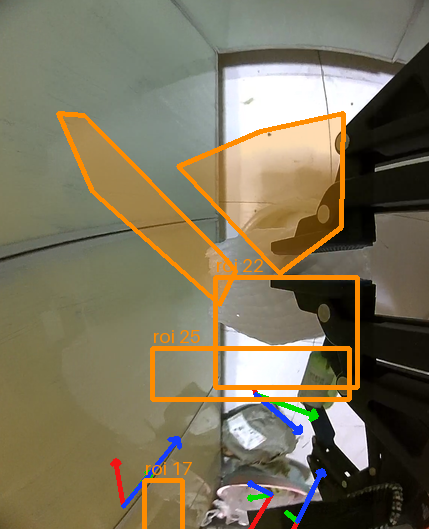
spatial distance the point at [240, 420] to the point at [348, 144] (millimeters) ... 669
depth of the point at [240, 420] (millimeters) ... 533
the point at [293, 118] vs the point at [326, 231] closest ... point at [326, 231]
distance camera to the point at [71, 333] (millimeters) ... 133
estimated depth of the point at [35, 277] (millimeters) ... 105
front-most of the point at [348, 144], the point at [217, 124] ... point at [348, 144]
